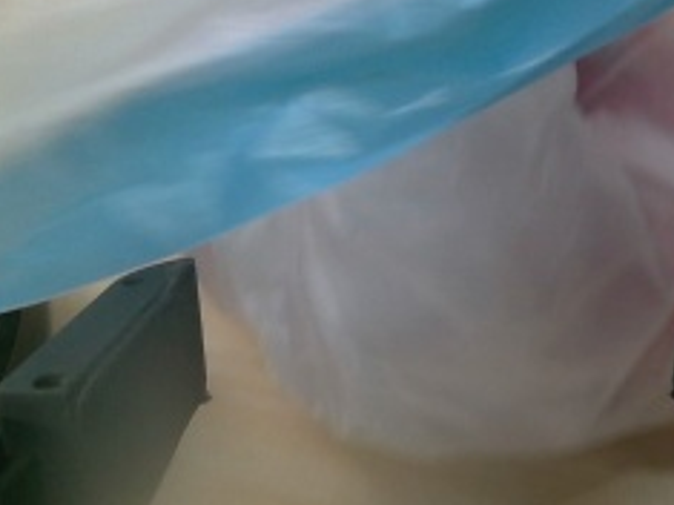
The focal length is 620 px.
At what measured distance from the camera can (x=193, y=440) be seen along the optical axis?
197 mm

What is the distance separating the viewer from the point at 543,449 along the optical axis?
0.160m

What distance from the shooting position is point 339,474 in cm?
17.8

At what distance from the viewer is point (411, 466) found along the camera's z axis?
175 mm

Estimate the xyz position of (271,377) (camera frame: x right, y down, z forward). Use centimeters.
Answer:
(-2.1, 4.0, 20.3)

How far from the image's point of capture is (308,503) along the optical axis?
17.5 centimetres

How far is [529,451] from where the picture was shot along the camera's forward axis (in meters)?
0.161

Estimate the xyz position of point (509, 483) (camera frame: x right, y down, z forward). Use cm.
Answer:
(4.7, 6.2, 16.4)

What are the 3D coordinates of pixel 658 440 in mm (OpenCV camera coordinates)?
(86, 50, 160)

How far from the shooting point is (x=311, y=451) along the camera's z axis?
18.4 cm

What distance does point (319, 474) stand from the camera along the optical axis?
7.07 inches

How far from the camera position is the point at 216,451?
192 millimetres
